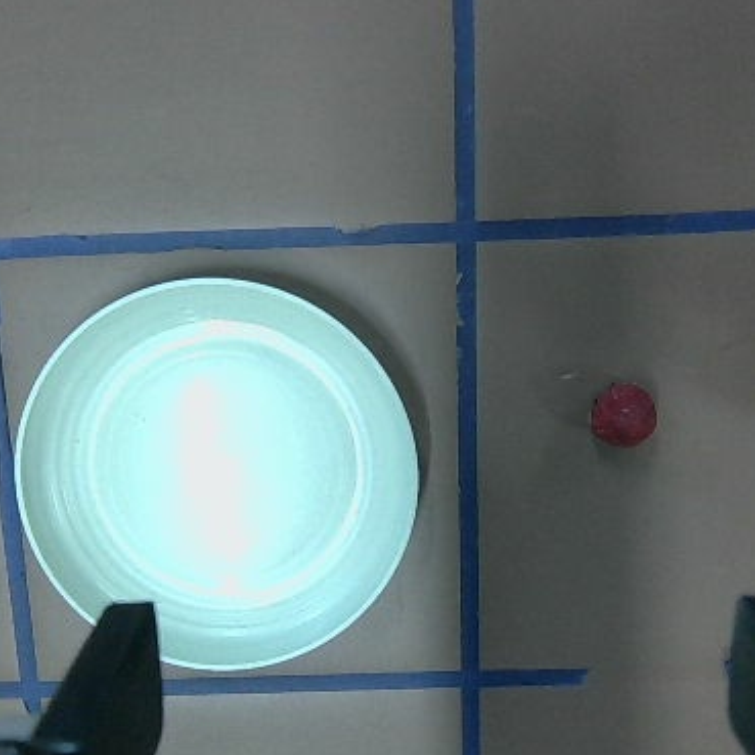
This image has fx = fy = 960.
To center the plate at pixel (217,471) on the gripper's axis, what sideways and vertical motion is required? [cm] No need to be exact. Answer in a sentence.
The sideways and vertical offset from the gripper's axis to the plate at pixel (217,471) is 10 centimetres left and 7 centimetres down.
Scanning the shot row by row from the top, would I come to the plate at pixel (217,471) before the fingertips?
Yes.
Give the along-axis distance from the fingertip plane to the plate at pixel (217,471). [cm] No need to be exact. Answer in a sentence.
The forward distance from the fingertips along the approach axis to the plate is 32 centimetres.
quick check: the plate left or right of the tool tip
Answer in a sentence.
Compared with the jaws, the plate is off to the left.
